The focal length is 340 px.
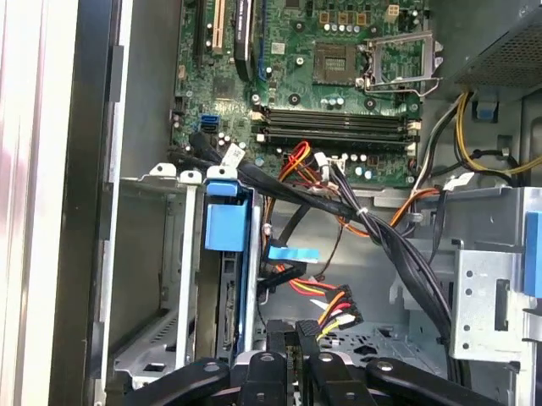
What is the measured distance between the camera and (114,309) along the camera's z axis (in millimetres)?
226

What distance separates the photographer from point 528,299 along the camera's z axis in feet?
0.60

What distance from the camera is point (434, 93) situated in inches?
12.91

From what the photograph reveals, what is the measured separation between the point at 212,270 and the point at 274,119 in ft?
0.59

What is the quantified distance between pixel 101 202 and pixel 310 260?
0.12 m

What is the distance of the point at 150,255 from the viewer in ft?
1.00

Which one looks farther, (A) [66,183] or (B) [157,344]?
(B) [157,344]

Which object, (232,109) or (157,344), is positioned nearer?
(157,344)

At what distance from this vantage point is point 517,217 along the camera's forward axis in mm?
190

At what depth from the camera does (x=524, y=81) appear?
291mm

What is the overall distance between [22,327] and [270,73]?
1.220 feet

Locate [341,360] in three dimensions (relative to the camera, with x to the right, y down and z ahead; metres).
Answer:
(0.024, 0.052, 0.112)

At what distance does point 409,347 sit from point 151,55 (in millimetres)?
342

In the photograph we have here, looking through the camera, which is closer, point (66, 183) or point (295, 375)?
point (295, 375)

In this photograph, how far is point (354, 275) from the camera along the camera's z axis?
0.35 meters

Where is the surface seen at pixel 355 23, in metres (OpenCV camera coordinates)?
(0.087, -0.185, 0.335)

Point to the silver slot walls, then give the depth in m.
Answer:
(152, 279), 0.308 m

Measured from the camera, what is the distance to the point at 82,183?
177 mm
